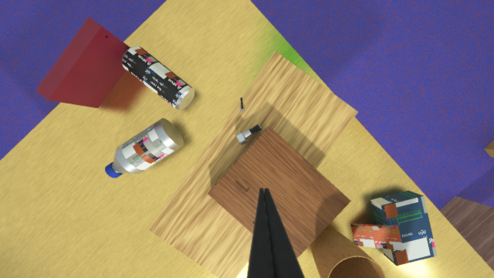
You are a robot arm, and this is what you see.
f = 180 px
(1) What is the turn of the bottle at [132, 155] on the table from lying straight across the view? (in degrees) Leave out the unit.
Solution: 33
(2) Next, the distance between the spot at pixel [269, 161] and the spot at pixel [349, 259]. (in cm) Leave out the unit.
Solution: 27.7
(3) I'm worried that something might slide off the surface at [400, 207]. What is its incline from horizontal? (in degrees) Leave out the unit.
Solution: 0
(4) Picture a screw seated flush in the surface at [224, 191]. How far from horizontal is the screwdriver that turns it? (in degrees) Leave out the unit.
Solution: 90
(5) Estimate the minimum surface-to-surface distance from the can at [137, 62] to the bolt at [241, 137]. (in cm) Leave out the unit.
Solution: 11.4
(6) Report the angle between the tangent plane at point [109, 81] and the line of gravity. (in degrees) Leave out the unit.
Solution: 0
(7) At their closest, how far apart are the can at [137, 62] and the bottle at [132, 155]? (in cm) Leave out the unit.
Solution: 2.9
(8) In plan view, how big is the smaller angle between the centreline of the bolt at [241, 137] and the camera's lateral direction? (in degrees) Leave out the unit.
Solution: 30
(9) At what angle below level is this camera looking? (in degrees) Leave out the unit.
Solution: 88
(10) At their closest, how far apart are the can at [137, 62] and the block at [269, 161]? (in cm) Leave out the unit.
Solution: 15.2
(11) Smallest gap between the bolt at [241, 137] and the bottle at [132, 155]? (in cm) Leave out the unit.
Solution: 10.6
